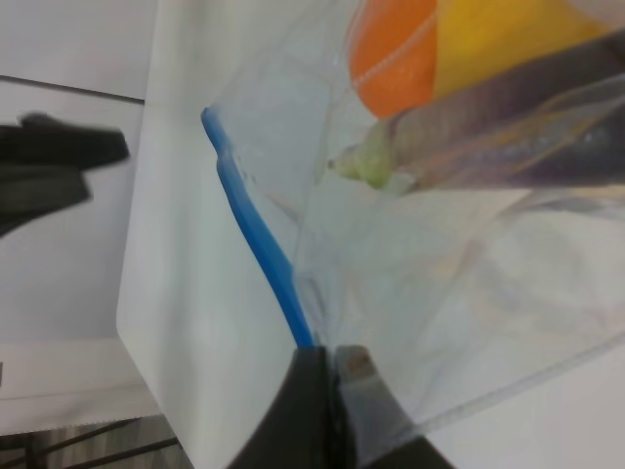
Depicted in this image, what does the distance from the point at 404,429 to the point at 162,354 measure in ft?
2.256

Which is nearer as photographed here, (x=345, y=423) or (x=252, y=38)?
(x=345, y=423)

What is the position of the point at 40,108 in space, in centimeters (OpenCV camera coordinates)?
(-35.8, -17.1, 78.9)

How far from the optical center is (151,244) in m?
0.785

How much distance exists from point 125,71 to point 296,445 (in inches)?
32.29

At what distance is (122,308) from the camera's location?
88.4cm

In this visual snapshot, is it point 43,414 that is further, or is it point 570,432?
point 43,414

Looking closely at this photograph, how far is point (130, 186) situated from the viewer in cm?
89.5

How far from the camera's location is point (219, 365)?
1.970 feet

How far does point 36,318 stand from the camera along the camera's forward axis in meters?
0.935

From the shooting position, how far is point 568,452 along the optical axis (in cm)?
28.5

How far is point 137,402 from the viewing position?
64.36 inches

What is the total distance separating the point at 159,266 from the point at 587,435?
1.908 ft

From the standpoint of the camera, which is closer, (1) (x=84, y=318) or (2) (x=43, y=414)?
(1) (x=84, y=318)

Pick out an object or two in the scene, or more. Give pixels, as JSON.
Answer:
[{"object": "strip", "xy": [249, 225]}]

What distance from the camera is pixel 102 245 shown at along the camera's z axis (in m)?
0.923

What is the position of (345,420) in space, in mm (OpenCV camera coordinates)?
(5, 28, 92)

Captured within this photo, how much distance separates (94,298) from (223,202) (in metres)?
0.462
